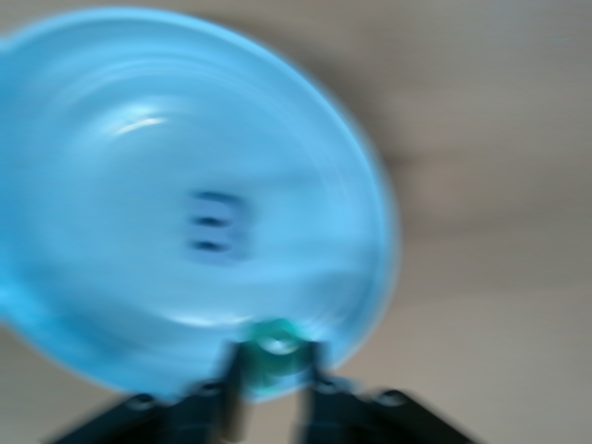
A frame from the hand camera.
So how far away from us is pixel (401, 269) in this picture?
18.9 centimeters
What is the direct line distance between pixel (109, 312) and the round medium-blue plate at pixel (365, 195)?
15.5 centimeters
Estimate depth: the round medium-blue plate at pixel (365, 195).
15.1 centimeters
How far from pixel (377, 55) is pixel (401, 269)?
10.5 centimeters
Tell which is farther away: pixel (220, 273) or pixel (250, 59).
pixel (220, 273)
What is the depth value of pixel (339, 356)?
18.5 centimeters
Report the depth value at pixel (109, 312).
19.8 centimeters
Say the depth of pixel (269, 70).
12.9 centimeters
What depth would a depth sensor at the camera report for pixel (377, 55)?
14.2 centimeters
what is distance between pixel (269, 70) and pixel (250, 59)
0.8 centimeters
